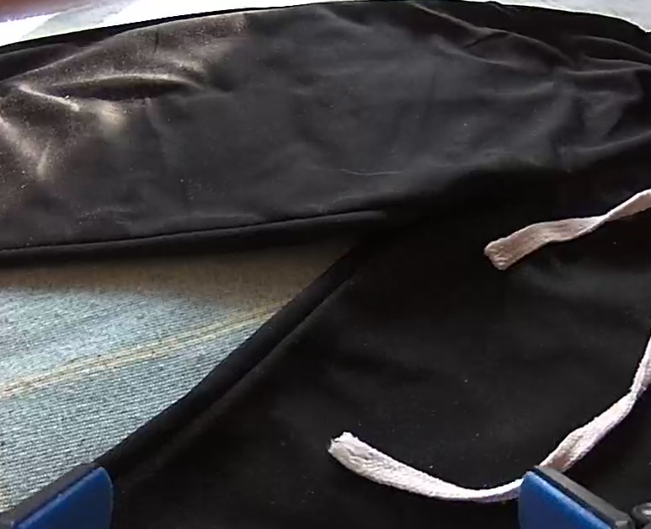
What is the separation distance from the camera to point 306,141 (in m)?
0.314

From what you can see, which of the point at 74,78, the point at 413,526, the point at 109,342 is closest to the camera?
the point at 413,526

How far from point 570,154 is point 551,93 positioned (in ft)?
0.308

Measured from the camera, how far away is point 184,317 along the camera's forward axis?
233 millimetres

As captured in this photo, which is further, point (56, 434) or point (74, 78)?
point (74, 78)

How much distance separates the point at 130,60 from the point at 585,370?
0.318m

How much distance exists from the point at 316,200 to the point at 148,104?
0.140m

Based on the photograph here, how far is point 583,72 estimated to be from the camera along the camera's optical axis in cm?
41.0

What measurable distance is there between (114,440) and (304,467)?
64mm

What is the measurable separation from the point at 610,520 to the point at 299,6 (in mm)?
407

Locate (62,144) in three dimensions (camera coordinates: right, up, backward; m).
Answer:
(-0.139, 0.066, -0.311)

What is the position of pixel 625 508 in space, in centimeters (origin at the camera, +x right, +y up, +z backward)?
(10.4, -8.2, -18.7)

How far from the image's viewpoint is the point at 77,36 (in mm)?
393

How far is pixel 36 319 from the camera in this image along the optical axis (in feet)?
0.748

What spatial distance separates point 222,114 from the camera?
0.334m

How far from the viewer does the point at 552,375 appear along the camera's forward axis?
8.73 inches

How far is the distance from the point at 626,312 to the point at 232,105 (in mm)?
230

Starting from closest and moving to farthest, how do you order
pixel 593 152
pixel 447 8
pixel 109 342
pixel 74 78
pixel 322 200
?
1. pixel 109 342
2. pixel 322 200
3. pixel 593 152
4. pixel 74 78
5. pixel 447 8

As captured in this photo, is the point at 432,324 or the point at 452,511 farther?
the point at 432,324

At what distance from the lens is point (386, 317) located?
0.232 meters

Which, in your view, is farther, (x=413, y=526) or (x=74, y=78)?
(x=74, y=78)

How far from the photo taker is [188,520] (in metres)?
0.178

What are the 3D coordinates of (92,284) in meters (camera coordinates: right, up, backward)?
(-0.094, -0.007, -0.242)
